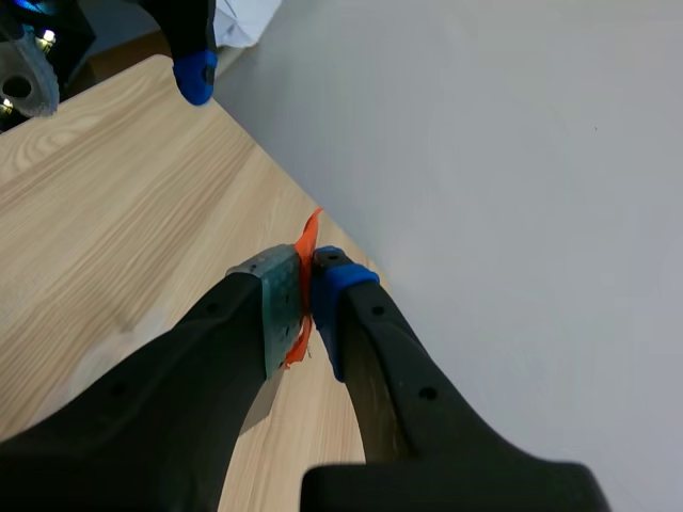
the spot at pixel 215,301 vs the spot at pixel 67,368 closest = the spot at pixel 215,301
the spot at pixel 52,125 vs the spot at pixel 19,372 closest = the spot at pixel 19,372
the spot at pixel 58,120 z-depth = 443 millimeters
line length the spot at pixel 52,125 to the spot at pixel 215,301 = 466 millimeters
